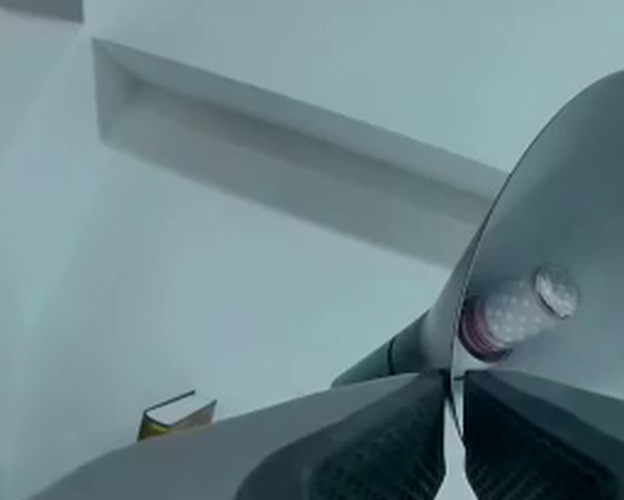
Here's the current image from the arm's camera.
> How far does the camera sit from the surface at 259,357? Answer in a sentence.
The camera is separated from the surface at 259,357 by 66.7 centimeters.
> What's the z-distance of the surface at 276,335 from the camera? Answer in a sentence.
The surface at 276,335 appears at a camera distance of 66.8 centimeters.
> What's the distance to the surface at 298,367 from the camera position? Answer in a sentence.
The camera is separated from the surface at 298,367 by 65.5 centimeters.
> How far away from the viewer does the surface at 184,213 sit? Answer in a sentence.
The surface at 184,213 sits 72.4 centimeters from the camera.
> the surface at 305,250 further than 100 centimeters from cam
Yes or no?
No
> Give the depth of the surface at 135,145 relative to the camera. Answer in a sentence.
Judging by eye, the surface at 135,145 is 76.2 centimeters from the camera.
